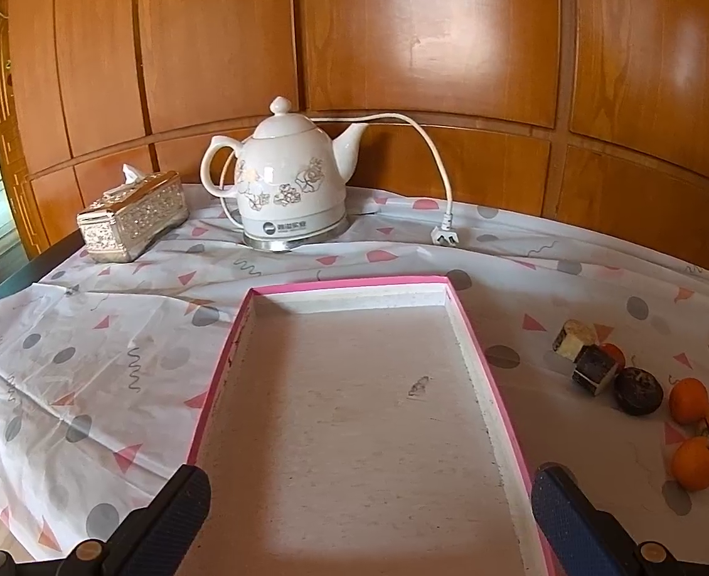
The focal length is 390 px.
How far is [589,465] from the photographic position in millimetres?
201

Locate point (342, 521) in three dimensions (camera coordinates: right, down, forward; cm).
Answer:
(-0.7, 12.6, 18.2)

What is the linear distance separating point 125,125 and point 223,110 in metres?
0.291

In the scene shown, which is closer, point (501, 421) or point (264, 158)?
point (501, 421)

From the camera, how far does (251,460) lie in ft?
0.722

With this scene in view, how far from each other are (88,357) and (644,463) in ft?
1.665

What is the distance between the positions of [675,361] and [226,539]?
0.422 m

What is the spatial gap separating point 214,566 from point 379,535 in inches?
3.67

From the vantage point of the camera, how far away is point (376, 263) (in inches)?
15.97

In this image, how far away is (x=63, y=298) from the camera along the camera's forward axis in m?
0.453

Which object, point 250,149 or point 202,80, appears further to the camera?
point 202,80

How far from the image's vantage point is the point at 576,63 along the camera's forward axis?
0.381 meters

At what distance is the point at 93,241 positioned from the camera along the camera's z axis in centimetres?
52.9

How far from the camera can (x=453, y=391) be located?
0.863 feet

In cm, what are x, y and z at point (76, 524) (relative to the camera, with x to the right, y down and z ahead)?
(-19.5, 14.9, 17.5)

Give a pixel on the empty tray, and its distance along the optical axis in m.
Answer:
[367,470], 0.211 m

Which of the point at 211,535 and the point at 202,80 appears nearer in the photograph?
the point at 211,535

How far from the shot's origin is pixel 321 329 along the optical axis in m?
0.335
